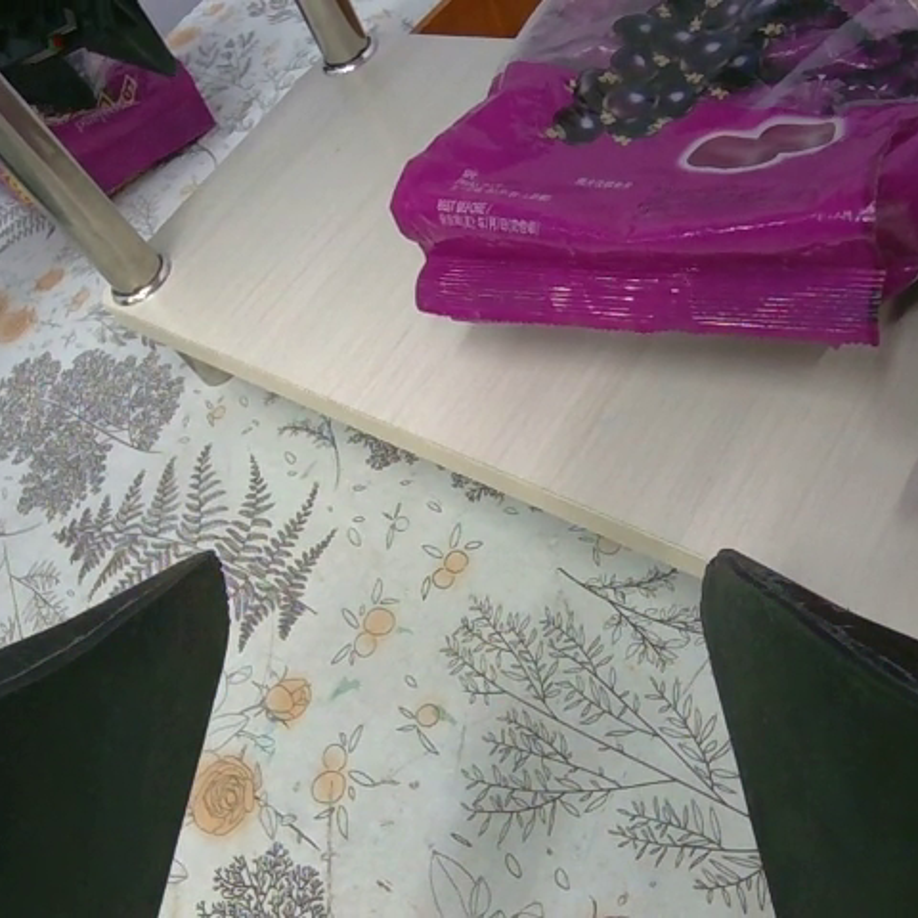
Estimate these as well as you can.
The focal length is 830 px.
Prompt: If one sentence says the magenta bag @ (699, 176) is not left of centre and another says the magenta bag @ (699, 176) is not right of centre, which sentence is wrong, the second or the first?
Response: the second

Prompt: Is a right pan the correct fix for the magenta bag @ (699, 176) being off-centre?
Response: yes

